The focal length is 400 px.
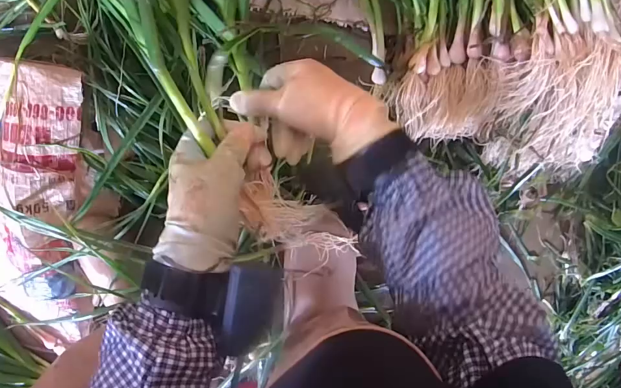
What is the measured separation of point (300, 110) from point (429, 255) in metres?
0.152

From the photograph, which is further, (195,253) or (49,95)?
(49,95)

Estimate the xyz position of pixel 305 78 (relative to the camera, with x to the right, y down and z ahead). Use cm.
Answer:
(-0.3, -9.6, 32.3)

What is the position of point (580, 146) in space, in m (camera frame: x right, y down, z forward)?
(0.308, -0.053, 0.375)

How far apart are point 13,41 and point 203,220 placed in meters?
0.401

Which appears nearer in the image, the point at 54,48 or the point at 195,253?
the point at 195,253

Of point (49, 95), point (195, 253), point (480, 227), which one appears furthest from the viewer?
point (49, 95)

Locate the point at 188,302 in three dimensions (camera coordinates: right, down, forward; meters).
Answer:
(-0.085, 0.077, 0.264)

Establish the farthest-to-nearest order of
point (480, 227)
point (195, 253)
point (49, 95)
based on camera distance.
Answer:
point (49, 95) → point (480, 227) → point (195, 253)

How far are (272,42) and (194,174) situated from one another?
0.228 m

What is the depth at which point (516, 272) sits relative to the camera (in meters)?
0.596

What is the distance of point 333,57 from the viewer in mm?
449

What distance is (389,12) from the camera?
0.423 metres

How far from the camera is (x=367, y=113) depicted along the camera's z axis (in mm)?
304

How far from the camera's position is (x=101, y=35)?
386mm

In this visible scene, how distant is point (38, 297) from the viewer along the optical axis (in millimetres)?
427

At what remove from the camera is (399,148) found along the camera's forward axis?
1.001 feet

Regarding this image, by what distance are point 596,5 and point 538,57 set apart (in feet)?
0.295

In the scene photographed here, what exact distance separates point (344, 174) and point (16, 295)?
18.22 inches

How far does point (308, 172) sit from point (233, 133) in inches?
2.87

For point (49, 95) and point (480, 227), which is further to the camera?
point (49, 95)

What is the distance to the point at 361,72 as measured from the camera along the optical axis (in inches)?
17.61

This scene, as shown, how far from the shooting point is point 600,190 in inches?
21.50
